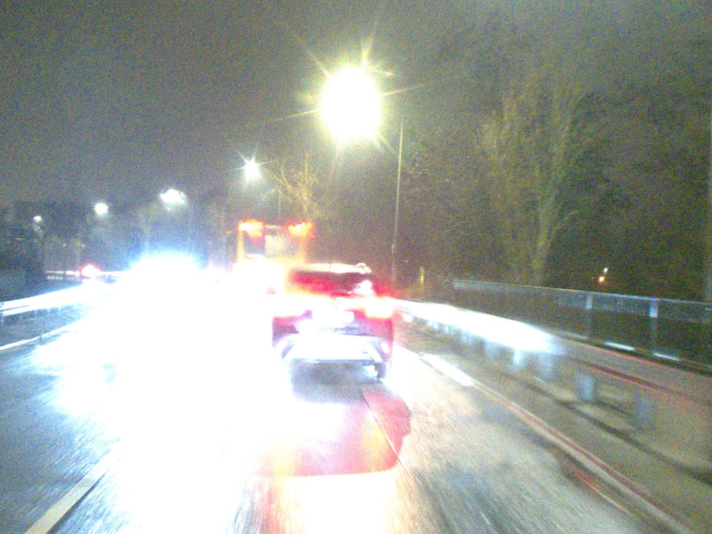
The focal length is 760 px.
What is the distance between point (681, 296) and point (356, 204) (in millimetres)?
39683

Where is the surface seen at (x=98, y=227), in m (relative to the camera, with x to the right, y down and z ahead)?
(-19.93, -2.94, 58.70)

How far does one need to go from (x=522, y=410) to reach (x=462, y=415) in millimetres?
674

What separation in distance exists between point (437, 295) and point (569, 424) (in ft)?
76.6

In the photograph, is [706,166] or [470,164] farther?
[470,164]

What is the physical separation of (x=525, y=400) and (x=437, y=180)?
18112 millimetres

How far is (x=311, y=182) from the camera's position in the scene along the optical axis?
128 feet

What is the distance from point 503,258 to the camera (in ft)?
83.1

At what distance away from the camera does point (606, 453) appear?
6.13 meters

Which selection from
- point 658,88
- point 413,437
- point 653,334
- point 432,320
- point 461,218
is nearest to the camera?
point 413,437

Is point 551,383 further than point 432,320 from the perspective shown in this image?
No

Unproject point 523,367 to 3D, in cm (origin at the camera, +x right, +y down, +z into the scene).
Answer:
(240, 137, 1086)

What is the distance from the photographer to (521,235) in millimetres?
20687

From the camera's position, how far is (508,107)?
758 inches

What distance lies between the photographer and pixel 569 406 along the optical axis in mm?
7939

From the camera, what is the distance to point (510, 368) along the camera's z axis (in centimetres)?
1064

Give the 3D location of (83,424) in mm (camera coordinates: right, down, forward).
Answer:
(-2600, 1439, 7271)

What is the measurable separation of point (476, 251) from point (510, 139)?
36.1ft

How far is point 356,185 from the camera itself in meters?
53.7

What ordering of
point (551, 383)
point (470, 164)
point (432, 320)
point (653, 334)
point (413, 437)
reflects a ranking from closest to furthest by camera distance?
1. point (413, 437)
2. point (551, 383)
3. point (653, 334)
4. point (432, 320)
5. point (470, 164)

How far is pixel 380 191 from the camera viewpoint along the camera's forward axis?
52453 mm

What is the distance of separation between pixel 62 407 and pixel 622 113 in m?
20.1

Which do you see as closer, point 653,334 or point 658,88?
point 653,334
